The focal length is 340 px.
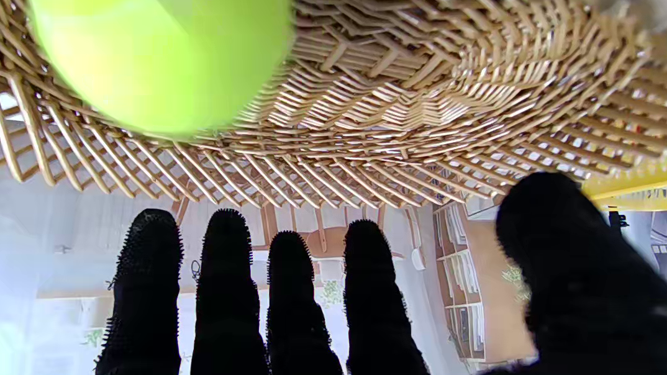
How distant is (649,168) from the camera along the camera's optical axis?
23.6cm

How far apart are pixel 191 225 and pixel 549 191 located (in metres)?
0.531

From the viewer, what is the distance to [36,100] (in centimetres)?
14.5

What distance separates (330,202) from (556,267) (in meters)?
0.209

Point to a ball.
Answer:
[157, 36]

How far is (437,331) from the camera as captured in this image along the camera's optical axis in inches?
30.23

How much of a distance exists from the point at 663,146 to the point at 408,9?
0.122m

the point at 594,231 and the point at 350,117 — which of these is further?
the point at 350,117

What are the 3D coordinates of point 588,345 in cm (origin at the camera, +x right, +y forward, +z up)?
(3.9, 5.6, -2.4)

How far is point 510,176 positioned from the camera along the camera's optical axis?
235 millimetres

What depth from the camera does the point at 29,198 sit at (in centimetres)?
42.6

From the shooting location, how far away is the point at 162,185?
0.721 feet

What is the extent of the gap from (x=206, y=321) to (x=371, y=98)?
0.168 m

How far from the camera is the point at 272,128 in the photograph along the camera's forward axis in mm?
246

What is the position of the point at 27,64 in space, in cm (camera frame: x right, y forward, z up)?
(-12.9, 13.0, 5.2)

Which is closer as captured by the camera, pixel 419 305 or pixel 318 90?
pixel 318 90

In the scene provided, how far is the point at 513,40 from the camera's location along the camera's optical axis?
164 millimetres

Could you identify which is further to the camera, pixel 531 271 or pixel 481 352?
pixel 481 352
